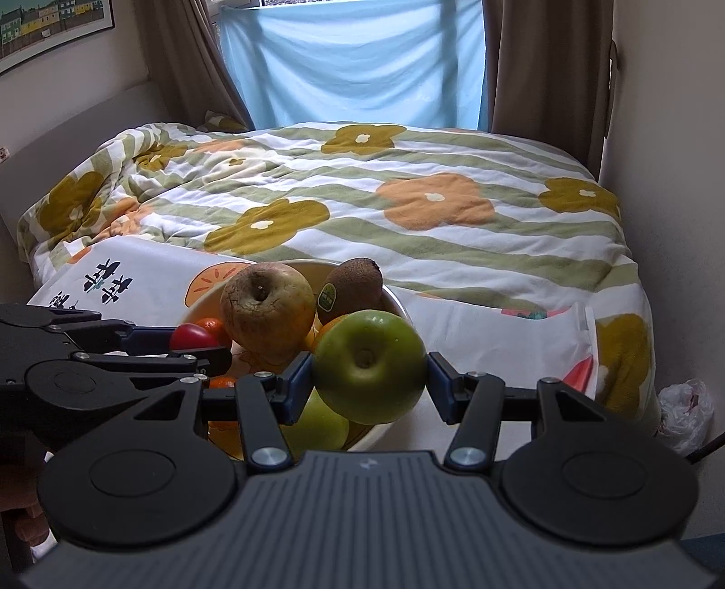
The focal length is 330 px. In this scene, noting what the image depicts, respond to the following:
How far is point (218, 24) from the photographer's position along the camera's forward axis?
4.064ft

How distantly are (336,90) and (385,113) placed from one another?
0.257 meters

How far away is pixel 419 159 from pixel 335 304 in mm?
804

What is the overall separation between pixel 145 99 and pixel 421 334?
182.6 cm

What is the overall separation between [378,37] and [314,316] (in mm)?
1422

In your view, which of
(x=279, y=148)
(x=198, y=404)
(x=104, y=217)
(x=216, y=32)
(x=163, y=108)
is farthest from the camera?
(x=163, y=108)

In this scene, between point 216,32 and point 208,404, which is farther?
point 216,32

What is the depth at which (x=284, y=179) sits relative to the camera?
3.150 feet

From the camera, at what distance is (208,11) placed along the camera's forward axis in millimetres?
1146

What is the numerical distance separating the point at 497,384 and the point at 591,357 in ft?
0.548

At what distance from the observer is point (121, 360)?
11.9cm

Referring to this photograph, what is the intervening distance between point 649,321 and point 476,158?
2.179 feet

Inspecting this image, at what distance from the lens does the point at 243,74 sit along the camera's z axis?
1.435 m

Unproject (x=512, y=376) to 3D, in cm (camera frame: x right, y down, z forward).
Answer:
(10.9, 7.3, 22.9)

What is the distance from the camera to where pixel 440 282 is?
1.869ft

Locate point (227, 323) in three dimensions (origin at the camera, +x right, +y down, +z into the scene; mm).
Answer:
(-100, 32, 226)

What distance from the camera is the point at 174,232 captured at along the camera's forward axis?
809 mm

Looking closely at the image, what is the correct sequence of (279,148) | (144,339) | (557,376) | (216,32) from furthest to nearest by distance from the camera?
(216,32), (279,148), (557,376), (144,339)

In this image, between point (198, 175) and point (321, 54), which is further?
point (321, 54)

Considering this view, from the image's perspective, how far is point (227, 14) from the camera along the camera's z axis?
1197 mm

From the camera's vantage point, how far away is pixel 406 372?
0.119 meters

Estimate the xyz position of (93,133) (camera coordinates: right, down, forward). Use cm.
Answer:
(-121.8, -64.6, 103.0)

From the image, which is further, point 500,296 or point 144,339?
point 500,296
